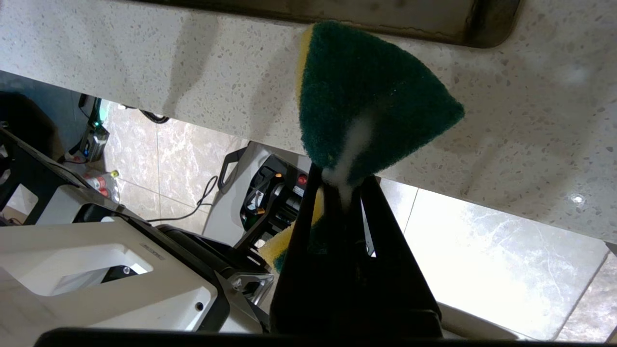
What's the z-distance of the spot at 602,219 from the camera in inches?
about 7.7 inches
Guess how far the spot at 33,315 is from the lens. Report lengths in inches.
about 8.6 inches
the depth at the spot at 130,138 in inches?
about 61.6 inches
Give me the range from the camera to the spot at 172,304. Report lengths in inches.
about 13.6 inches
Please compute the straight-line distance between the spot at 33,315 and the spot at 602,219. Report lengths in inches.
about 15.5 inches
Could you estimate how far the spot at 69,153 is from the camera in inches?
about 65.3 inches
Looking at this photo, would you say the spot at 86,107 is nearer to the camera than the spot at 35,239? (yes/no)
no
